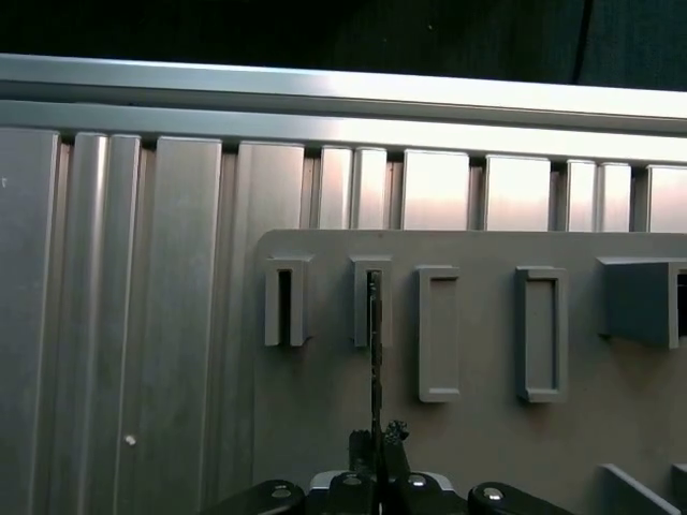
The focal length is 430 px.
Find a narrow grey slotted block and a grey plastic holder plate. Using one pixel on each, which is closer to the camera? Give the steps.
Narrow grey slotted block: at (642, 295), depth ≈ 17.1 cm
Grey plastic holder plate: at (509, 386), depth ≈ 19.4 cm
Compare the depths: 17.1 < 19.4
Closer: narrow grey slotted block
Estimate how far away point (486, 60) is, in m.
1.020
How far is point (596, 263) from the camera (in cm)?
19.6
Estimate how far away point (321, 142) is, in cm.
20.1
